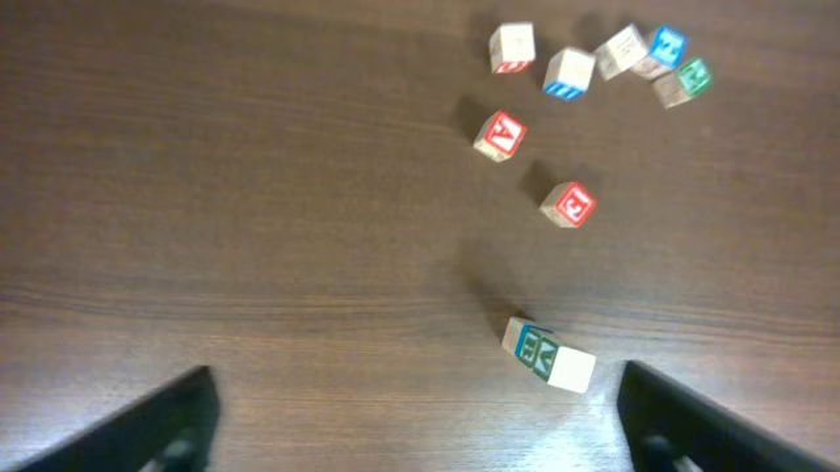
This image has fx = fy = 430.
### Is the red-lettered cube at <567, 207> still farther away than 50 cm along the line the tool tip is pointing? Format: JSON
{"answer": false}

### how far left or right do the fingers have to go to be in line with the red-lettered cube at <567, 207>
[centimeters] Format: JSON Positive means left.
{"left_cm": -12.8}

